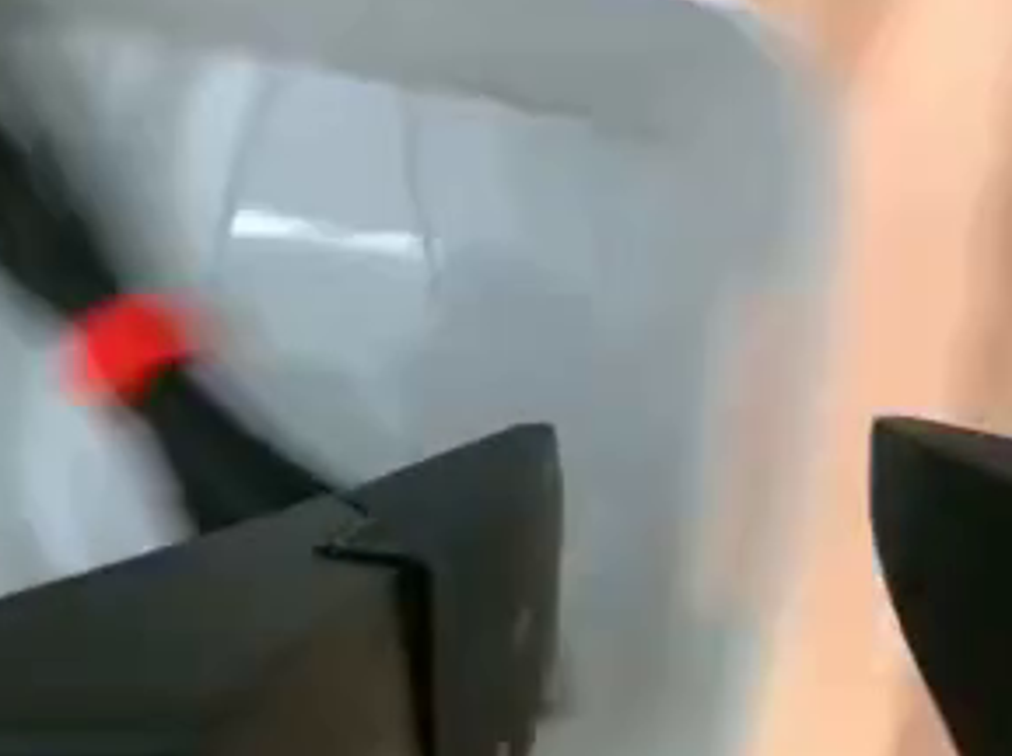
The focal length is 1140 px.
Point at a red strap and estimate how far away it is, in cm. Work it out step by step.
Pixel: (127, 334)
Endpoints: (75, 348), (190, 348)
Apparent size = 190 - 75 = 115 px
Real size ~ 2.0 cm
Distance = focal length * real size / apparent size = 1140 * 2.0 / 115 = 19.8 cm
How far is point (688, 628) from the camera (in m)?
0.245
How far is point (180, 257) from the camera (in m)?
0.232
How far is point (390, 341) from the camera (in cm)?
23.7
